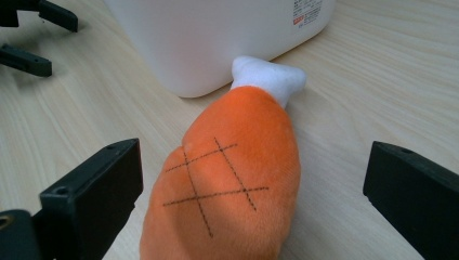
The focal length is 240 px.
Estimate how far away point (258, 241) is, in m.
0.095
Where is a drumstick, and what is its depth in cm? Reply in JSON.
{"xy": [233, 173], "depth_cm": 10.5}
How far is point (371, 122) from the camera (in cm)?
16.2
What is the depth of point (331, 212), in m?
0.136
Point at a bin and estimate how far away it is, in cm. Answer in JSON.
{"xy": [217, 43], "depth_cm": 15.9}
